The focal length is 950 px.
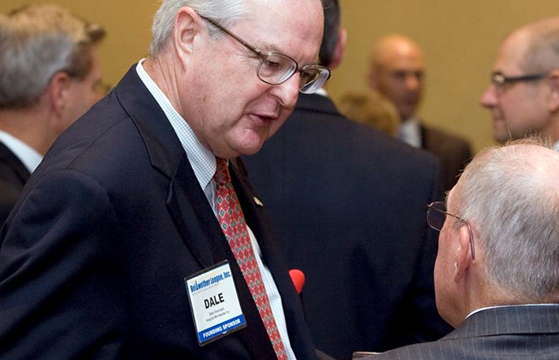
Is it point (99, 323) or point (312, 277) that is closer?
point (99, 323)

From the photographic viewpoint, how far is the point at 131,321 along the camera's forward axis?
152 cm

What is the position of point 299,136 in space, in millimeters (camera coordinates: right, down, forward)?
(55, -117, 2550)

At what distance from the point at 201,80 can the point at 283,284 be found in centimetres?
47

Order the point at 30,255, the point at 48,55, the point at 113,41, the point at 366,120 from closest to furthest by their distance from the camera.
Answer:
the point at 30,255 < the point at 48,55 < the point at 366,120 < the point at 113,41

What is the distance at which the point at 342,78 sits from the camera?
612cm

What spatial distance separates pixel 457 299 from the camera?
1.62 meters

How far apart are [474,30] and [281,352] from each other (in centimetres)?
458

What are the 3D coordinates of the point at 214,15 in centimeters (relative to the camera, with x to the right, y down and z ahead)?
(-11, -28, 162)

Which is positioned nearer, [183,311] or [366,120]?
[183,311]

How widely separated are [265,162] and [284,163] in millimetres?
49

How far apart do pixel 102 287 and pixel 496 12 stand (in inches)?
194

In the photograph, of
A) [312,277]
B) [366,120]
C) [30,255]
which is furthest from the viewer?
[366,120]

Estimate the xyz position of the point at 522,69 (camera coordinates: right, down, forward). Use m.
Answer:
(0.85, -0.39, 3.30)

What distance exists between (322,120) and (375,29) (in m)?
3.60

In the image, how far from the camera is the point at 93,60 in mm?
3019

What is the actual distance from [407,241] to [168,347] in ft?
3.59

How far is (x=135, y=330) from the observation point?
153 cm

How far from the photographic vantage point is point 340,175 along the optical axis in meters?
2.52

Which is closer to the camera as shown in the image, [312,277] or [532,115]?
[312,277]

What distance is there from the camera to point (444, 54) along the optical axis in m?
6.07

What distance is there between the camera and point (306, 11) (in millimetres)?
1639

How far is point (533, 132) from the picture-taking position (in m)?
3.32
